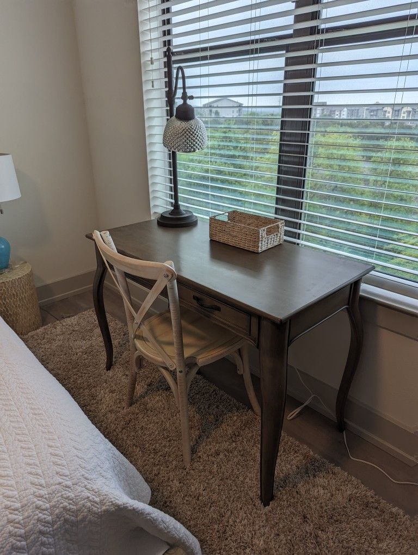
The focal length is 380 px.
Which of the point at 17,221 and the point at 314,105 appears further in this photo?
the point at 17,221

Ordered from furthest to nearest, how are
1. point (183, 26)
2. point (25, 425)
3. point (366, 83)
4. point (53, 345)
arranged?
point (53, 345)
point (183, 26)
point (366, 83)
point (25, 425)

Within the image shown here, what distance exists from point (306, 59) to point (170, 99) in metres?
0.61

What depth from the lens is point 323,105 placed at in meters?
1.48

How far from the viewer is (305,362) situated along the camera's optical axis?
5.83ft

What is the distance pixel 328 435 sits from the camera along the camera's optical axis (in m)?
1.62

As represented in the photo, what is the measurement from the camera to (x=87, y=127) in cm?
271

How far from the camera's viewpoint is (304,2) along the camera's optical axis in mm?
1417

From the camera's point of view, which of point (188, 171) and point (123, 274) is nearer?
point (123, 274)

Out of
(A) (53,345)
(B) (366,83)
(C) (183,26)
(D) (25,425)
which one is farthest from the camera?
(A) (53,345)

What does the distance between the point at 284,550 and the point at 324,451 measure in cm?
46

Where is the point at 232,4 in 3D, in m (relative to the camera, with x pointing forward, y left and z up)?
(1.67, -0.11, 1.22)

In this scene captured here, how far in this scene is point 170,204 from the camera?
7.76 ft

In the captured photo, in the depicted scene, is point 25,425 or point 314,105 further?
point 314,105

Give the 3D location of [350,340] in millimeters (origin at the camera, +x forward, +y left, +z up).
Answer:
(1547, -581, -261)

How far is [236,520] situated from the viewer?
1266 millimetres

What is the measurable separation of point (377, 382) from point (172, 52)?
1.79m

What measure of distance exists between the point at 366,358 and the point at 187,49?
174 centimetres

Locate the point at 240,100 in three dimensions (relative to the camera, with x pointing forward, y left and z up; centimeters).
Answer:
(176, -15, 83)

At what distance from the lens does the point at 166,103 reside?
217 cm

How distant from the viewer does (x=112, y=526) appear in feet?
2.76

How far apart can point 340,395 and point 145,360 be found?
1040 mm

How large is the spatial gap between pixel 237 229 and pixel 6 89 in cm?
184
